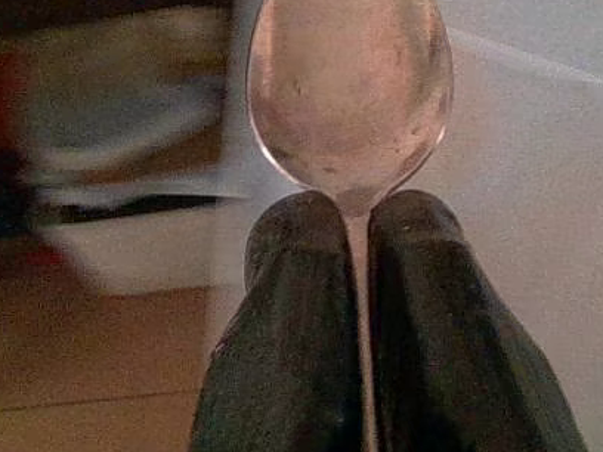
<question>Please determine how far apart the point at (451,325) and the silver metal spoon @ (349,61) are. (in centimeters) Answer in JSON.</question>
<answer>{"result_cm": 6.9}</answer>
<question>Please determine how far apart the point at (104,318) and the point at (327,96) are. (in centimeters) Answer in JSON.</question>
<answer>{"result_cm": 90.2}</answer>
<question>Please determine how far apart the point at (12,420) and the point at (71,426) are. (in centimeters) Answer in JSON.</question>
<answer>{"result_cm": 9.0}</answer>
